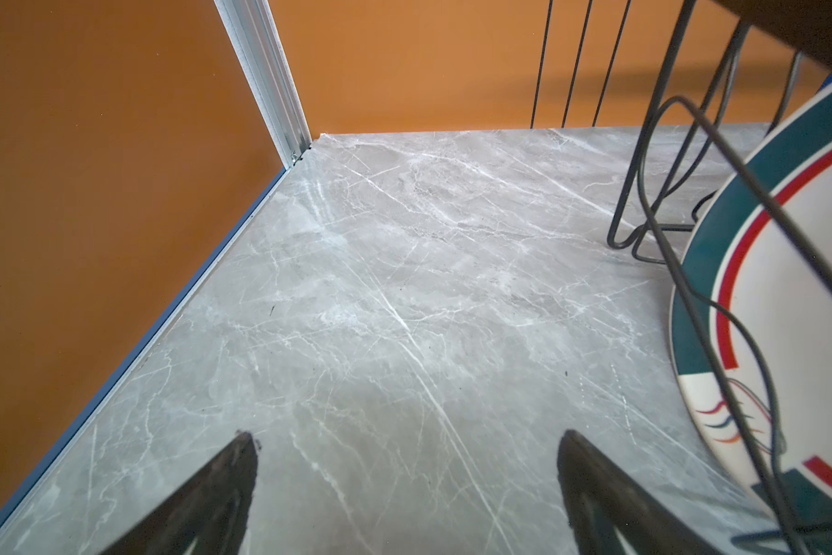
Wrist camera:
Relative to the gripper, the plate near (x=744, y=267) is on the right.
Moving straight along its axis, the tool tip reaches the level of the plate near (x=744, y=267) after 7.9 cm.
